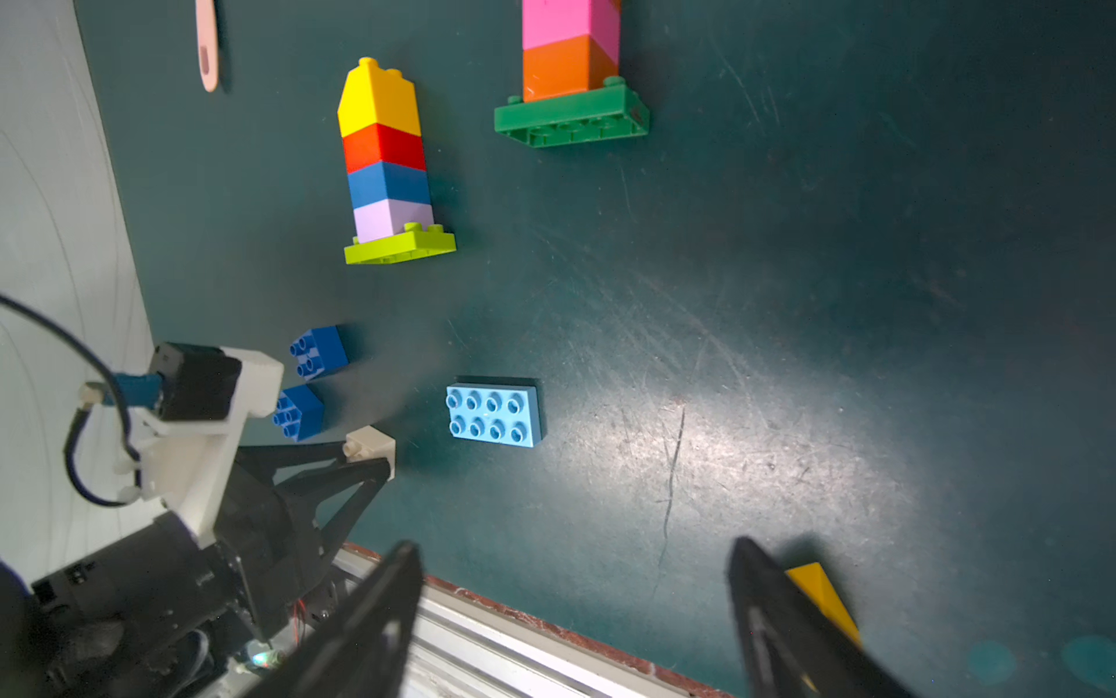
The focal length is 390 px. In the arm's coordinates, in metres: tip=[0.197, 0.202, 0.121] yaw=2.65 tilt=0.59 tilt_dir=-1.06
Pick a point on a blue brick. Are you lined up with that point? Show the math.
Blue brick: pixel (494, 413)
Spot straight below the gripper: (682, 420)
Offset right in the picture ≈ -0.108 m
Offset up in the picture ≈ -0.010 m
Picture right, in the arm's axes = (cos(yaw), sin(yaw)) = (cos(2.65), sin(2.65)) = (-0.882, 0.472)
Picture up, in the arm's axes = (-sin(yaw), cos(yaw)) = (-0.472, -0.882)
Move = offset right · picture right + offset up · picture up = -0.108 · (-0.882, 0.472) + (-0.010) · (-0.472, -0.882) = (0.100, -0.042) m
Target = tip + move = (0.197, 0.202) + (0.100, -0.042) = (0.297, 0.160) m
Length of the move = √(0.100² + (-0.042)²) = 0.108 m
Lined up (within 0.02 m)? 0.108 ≥ 0.02, so no
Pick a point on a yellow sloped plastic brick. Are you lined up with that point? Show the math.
Yellow sloped plastic brick: pixel (378, 98)
Spot straight below the gripper: (682, 420)
Offset right in the picture ≈ -0.165 m
Offset up in the picture ≈ 0.156 m
Picture right, in the arm's axes = (cos(yaw), sin(yaw)) = (cos(2.65), sin(2.65)) = (-0.882, 0.472)
Picture up, in the arm's axes = (-sin(yaw), cos(yaw)) = (-0.472, -0.882)
Move = offset right · picture right + offset up · picture up = -0.165 · (-0.882, 0.472) + 0.156 · (-0.472, -0.882) = (0.072, -0.215) m
Target = tip + move = (0.197, 0.202) + (0.072, -0.215) = (0.269, -0.013) m
Length of the move = √(0.072² + (-0.215)²) = 0.227 m
Lined up (within 0.02 m)? 0.227 ≥ 0.02, so no
